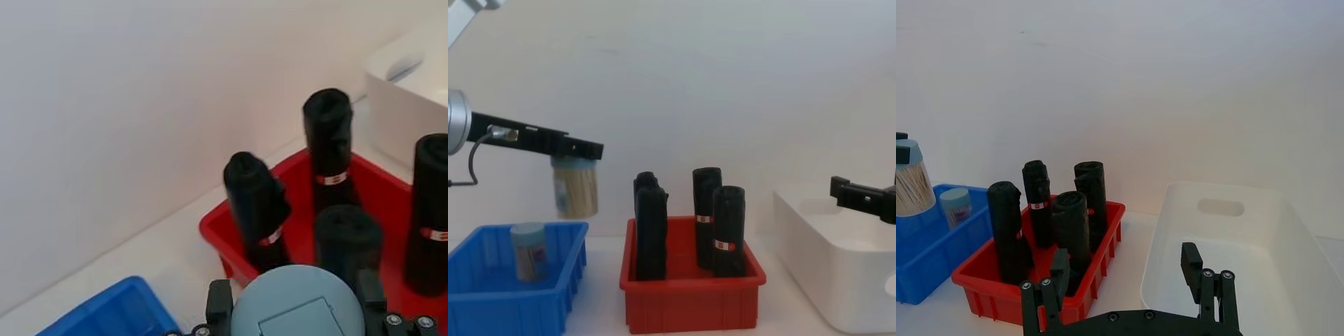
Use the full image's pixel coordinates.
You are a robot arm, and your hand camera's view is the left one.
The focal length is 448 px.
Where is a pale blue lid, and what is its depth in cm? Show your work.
Location: (294, 324)
Opposite edges: (231, 332), (363, 320)
Apparent size = √((363 − 231)² + (332 − 320)²) = 133 px
Actual size ≈ 5.0 cm
Depth = focal length × actual size / apparent size = 448 × 5.0 / 133 = 16.8 cm
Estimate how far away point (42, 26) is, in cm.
35.4
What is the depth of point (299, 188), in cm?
49.5
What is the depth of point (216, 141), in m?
0.532
